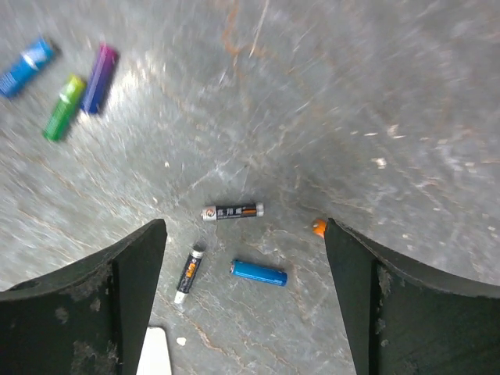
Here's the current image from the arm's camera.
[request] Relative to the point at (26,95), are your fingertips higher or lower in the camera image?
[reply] lower
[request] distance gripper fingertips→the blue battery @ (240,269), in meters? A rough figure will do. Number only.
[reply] 0.08
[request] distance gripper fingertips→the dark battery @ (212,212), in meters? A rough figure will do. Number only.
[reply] 0.07
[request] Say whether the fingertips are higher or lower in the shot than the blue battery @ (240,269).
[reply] higher
